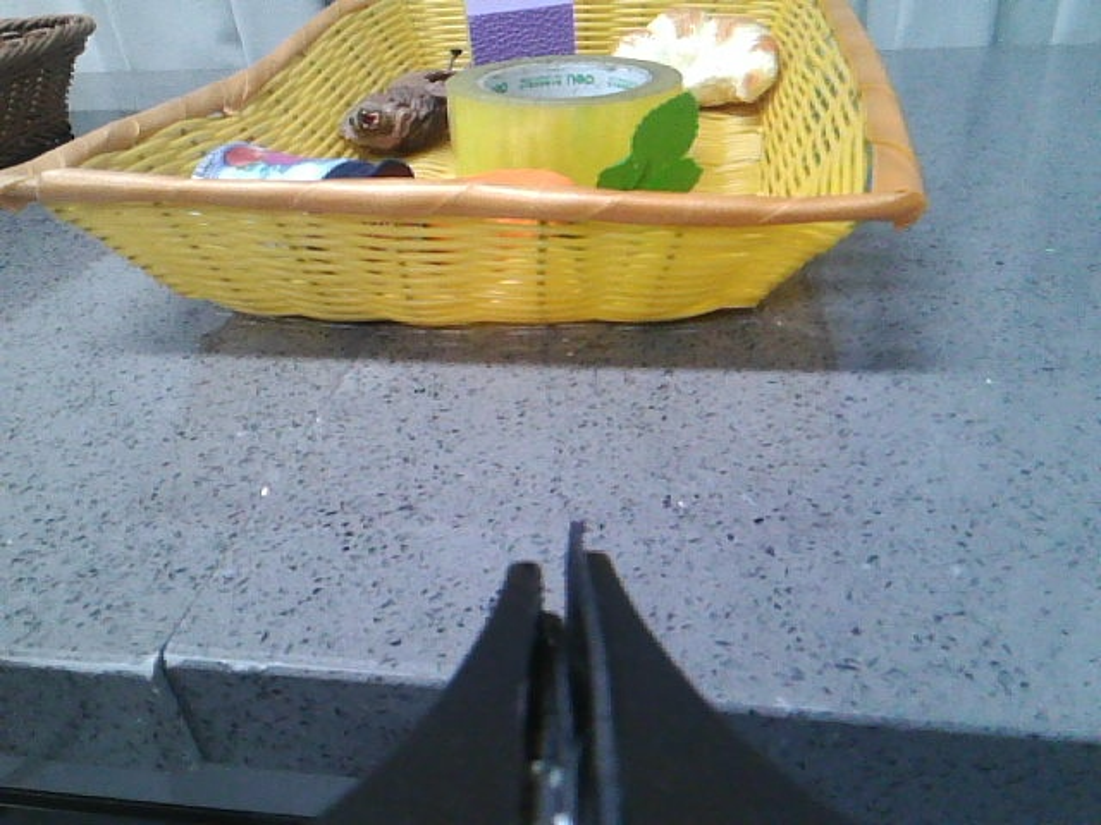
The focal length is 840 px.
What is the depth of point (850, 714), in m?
0.17
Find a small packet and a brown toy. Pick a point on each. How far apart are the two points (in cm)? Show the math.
Small packet: at (284, 165), depth ≈ 30.9 cm
Brown toy: at (398, 116), depth ≈ 45.1 cm
Offset across the image ≈ 6.6 cm
Depth offset = 45.1 − 30.9 = 14.2 cm
Straight-line distance = √(offset across the image² + depth offset²) = √(6.6² + 14.2²) = 15.7 cm
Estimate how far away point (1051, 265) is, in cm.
33.3
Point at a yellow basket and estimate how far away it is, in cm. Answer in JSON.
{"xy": [516, 258], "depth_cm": 26.9}
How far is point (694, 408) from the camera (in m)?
0.26
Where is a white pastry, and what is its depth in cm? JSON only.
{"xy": [706, 54], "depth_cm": 47.2}
